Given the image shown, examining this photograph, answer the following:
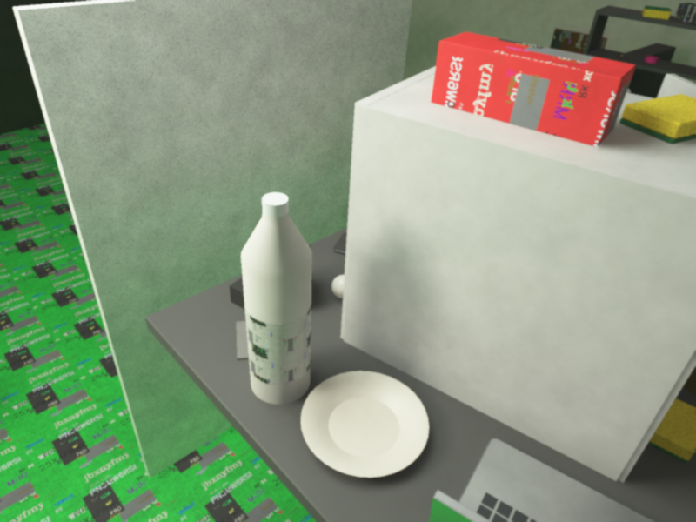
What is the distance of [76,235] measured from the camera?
7.767 feet

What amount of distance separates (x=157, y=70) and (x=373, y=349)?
24.34 inches

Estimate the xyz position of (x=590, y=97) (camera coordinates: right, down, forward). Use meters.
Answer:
(0.255, -0.172, 0.557)

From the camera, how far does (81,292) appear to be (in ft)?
6.722

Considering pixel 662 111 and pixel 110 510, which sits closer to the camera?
pixel 662 111

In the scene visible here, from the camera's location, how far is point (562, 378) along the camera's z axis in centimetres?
66.3

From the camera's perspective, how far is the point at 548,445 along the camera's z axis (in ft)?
2.385

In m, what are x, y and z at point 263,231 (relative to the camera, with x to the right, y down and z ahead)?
(-0.100, -0.034, 0.624)

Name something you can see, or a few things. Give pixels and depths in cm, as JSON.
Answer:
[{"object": "box", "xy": [532, 86], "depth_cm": 58.7}, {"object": "plate", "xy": [364, 424], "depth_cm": 73.6}, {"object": "sponge", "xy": [663, 117], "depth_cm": 59.6}]

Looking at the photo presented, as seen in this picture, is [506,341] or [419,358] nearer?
[506,341]

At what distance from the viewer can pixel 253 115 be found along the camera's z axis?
44.26 inches

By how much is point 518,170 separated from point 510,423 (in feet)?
1.231

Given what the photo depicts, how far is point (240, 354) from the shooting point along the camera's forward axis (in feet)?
2.724

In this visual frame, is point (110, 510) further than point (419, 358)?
Yes

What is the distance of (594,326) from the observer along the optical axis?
604 millimetres

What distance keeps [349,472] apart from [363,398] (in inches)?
5.20

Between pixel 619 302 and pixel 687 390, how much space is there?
1.242 feet

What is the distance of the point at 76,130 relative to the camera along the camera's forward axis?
2.930 ft
